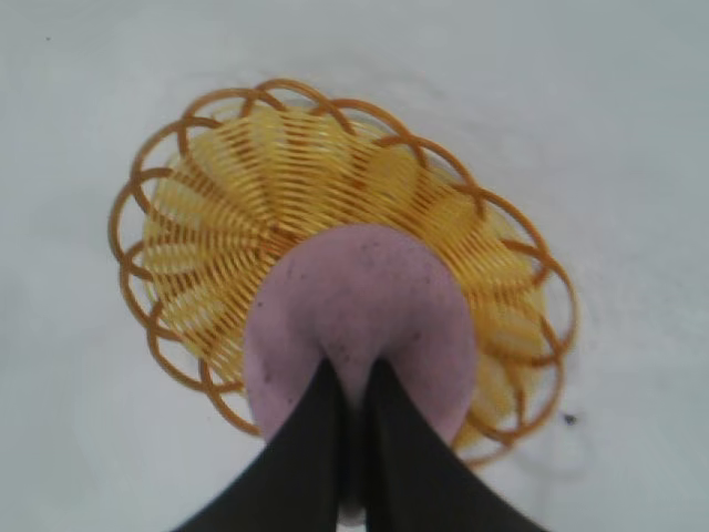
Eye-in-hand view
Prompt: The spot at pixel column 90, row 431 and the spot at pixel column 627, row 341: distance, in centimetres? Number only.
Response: 23.2

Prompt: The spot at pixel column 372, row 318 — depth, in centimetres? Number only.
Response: 11.9

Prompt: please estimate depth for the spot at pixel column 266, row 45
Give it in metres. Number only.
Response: 0.247

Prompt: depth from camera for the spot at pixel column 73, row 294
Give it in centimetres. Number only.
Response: 25.4

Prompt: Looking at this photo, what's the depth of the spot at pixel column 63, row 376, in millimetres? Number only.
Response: 254

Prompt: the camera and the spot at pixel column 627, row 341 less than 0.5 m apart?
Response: yes

